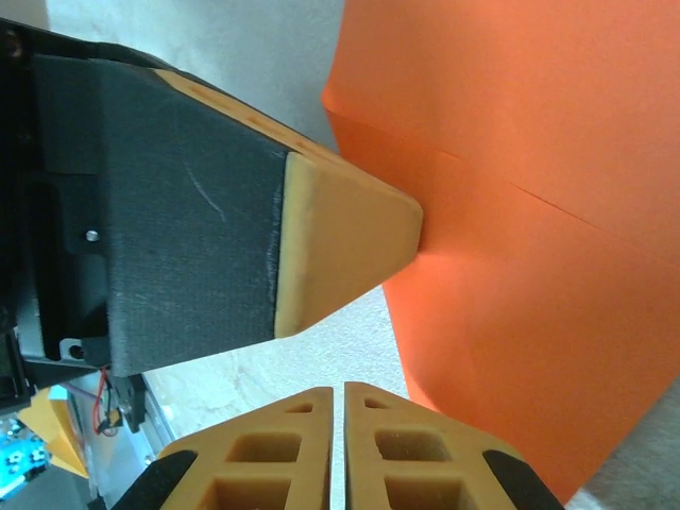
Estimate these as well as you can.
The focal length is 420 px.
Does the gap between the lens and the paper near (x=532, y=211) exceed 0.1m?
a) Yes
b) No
b
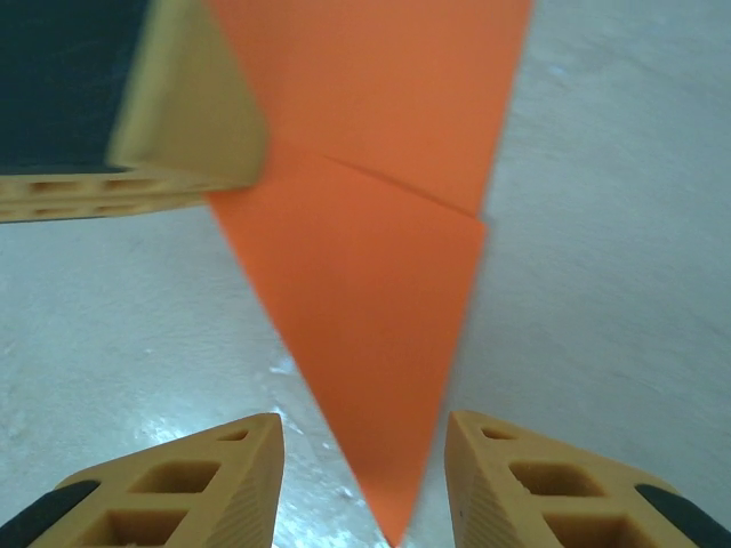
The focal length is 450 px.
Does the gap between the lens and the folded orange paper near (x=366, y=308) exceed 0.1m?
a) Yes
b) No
a
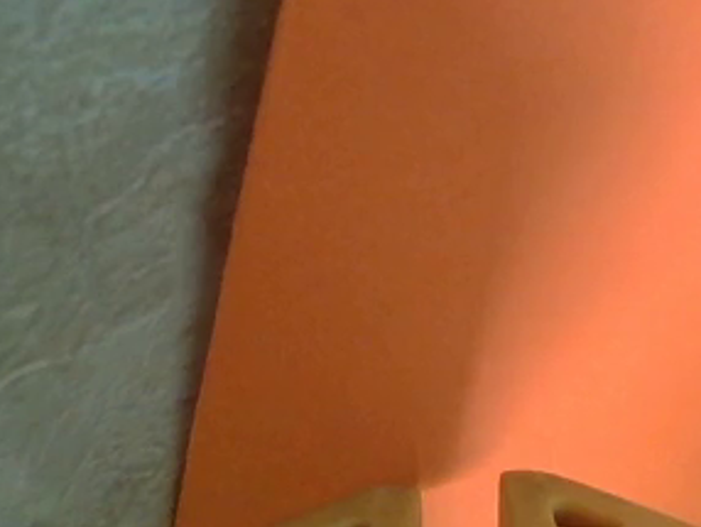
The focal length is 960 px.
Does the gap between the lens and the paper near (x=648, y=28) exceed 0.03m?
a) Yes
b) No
a
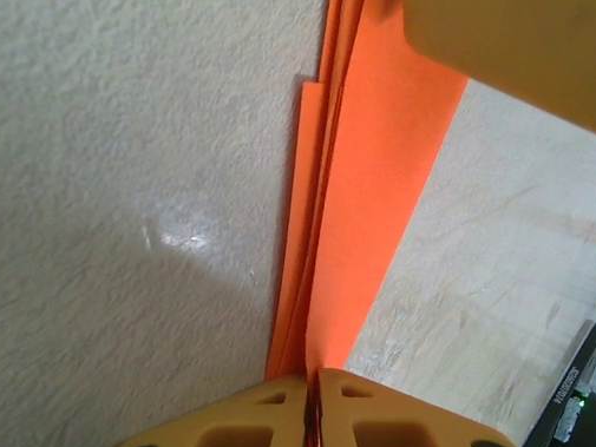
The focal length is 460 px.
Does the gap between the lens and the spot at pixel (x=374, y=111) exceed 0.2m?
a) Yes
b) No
b
